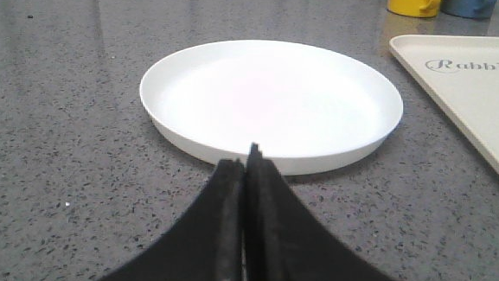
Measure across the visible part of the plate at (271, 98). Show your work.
Real size ≈ 17.2 cm
Opposite edges: (139, 85), (397, 126)
Size in the image = √((397 − 139)² + (126 − 85)²) = 261 px
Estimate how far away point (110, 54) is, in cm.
40.4
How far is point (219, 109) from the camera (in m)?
0.309
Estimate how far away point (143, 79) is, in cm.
30.2
